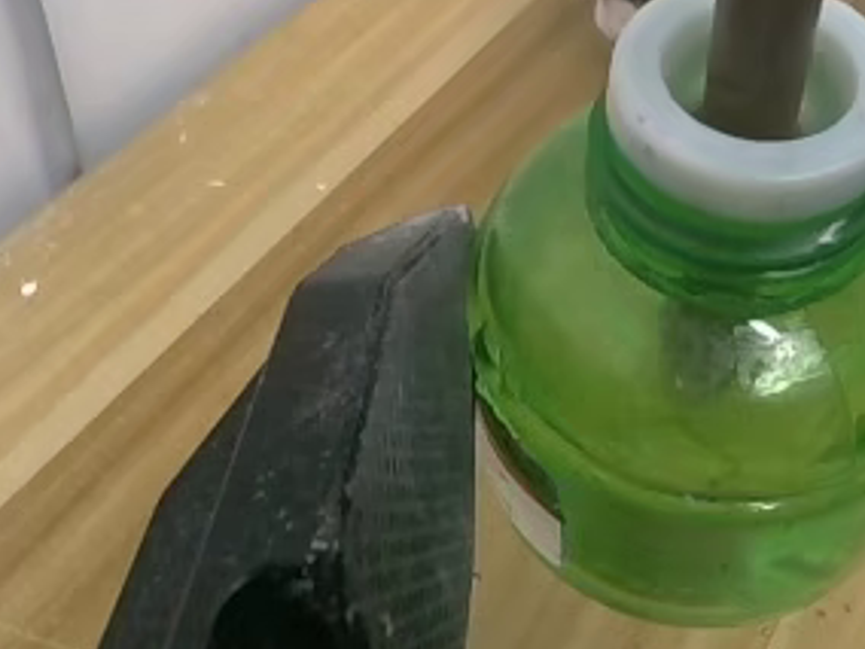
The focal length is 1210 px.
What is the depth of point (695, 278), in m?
0.087
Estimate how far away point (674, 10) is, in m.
0.090
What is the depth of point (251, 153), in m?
0.280
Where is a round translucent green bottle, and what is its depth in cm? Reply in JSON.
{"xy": [720, 364], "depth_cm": 8.9}
